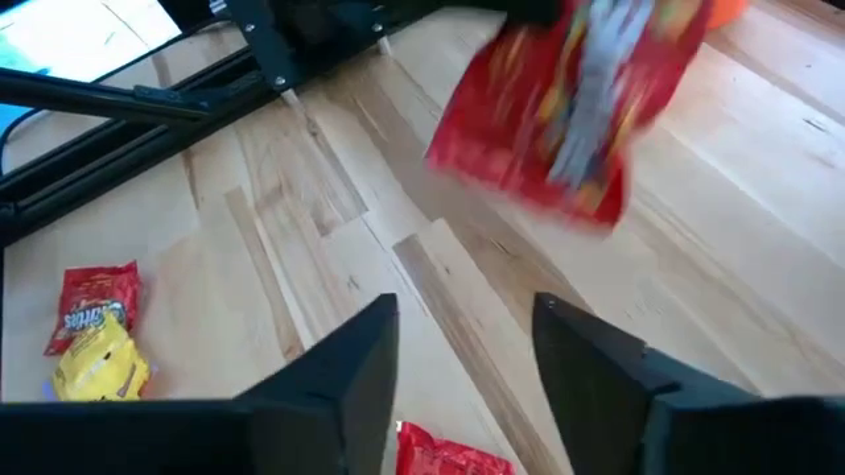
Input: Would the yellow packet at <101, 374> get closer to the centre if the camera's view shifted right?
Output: no
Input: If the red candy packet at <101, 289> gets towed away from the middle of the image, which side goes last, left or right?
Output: right
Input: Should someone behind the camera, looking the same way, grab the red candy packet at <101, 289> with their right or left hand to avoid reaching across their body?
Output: left
